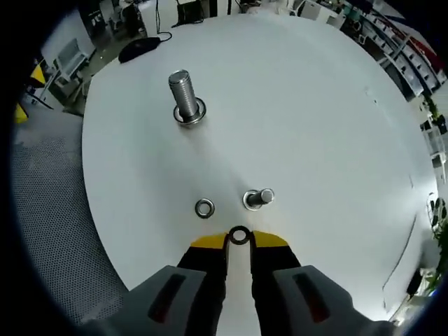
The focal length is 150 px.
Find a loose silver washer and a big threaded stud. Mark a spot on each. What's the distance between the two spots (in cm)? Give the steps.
Loose silver washer: pixel (204, 208), depth ≈ 14.2 cm
Big threaded stud: pixel (183, 92), depth ≈ 11.5 cm
Gap across the image ≈ 10.9 cm
Depth gap = 14.2 − 11.5 = 2.7 cm
Total distance = √(gap across the image² + depth gap²) = √(10.9² + 2.7²) = 11.2 cm
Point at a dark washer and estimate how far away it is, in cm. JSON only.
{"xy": [239, 235], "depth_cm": 13.3}
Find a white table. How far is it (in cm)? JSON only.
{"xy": [314, 120], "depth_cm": 17.6}
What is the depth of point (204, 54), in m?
0.209
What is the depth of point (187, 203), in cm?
14.3
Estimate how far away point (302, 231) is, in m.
0.138
